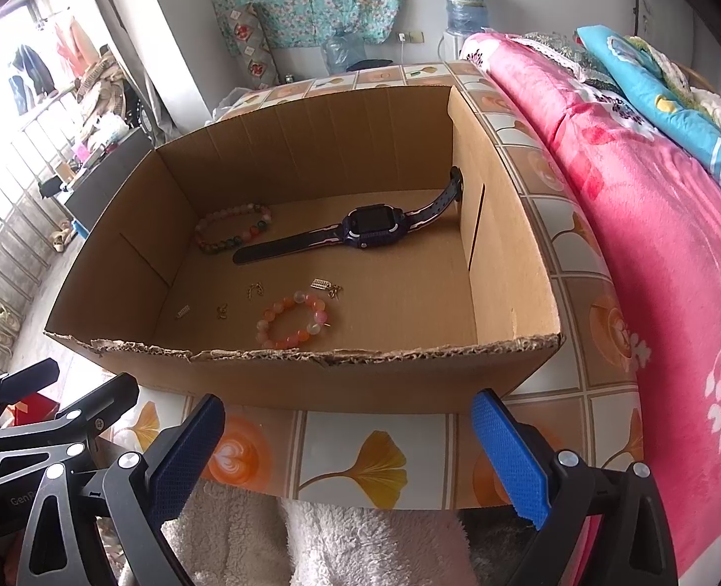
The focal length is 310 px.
### How far back from the lens is the spot at pixel x=115, y=313 in centimetres?
20.4 centimetres

### Say whether the spot at pixel x=538, y=383 is located less than 40 centimetres from the camera that shot this.
Yes

### Now find how far the spot at pixel x=185, y=339 is from the spot at pixel x=424, y=260. Give it in centimetres.
22.0 centimetres

